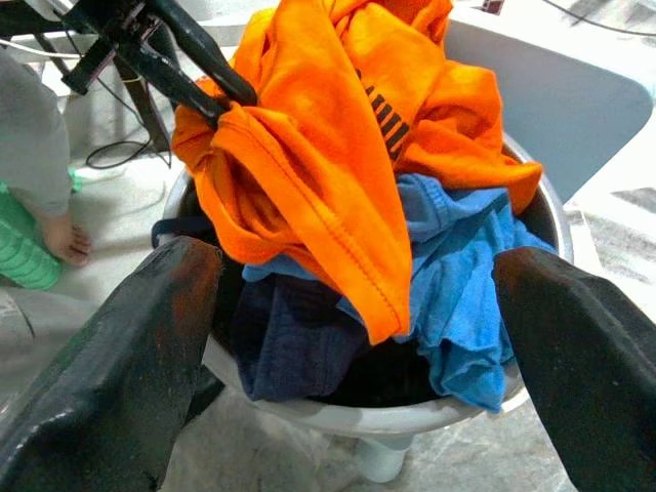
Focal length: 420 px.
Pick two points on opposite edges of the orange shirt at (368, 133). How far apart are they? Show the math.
Real size ≈ 17.0 cm
Opposite edges: (246, 262), (443, 55)
Apparent size = sqrt((443 - 246)^2 + (262 - 55)^2) = 286 px
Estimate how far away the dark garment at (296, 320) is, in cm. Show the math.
Real size ≈ 7.0 cm
Opposite edges: (291, 276), (306, 395)
Apparent size = sqrt((306 - 291)^2 + (395 - 276)^2) = 120 px
Distance from the camera = focal length * real size / apparent size = 420 * 7.0 / 120 = 24.5 cm
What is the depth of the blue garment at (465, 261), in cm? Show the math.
Real size ≈ 12.8 cm
Opposite edges: (443, 394), (478, 189)
Apparent size = sqrt((478 - 443)^2 + (394 - 189)^2) = 208 px
Distance from the camera = focal length * real size / apparent size = 420 * 12.8 / 208 = 25.8 cm
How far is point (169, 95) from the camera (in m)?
0.24
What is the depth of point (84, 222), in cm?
100.6
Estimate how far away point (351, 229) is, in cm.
20.7
